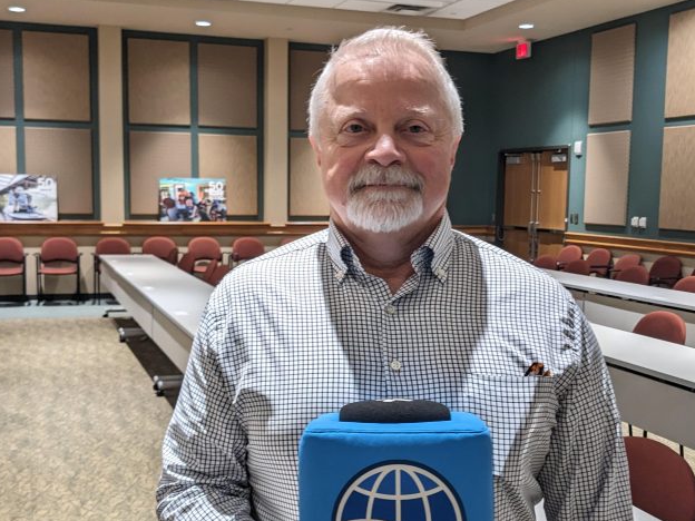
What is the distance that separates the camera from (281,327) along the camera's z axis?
1.38 metres

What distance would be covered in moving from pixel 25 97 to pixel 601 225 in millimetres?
8163

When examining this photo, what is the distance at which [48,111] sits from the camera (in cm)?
1288

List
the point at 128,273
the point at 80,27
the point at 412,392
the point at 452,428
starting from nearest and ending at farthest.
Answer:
the point at 452,428, the point at 412,392, the point at 128,273, the point at 80,27

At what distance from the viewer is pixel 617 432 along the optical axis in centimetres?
140

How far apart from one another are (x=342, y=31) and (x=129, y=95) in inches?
126

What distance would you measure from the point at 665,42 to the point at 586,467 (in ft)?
34.9

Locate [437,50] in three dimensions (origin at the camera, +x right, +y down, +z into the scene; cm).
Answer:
(14, -33, 143)

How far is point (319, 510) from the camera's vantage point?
102 centimetres

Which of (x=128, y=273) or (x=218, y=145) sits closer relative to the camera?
(x=128, y=273)

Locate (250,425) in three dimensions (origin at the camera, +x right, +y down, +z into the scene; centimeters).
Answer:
(-15, 25, 134)

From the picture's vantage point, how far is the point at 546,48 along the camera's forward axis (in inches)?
533

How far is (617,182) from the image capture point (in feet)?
39.0

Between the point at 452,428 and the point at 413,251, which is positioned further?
the point at 413,251

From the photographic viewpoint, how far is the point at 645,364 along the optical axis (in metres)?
4.60

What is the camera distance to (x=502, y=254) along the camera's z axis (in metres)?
1.53

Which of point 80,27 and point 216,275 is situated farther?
point 80,27

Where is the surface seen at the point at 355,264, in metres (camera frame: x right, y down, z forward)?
(0.01, 0.01, 1.42)

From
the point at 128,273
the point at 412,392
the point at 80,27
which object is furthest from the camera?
the point at 80,27

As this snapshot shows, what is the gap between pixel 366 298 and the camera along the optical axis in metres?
1.40

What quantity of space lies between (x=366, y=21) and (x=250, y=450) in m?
11.8

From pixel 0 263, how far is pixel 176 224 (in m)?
2.50

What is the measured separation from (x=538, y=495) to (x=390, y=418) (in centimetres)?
49
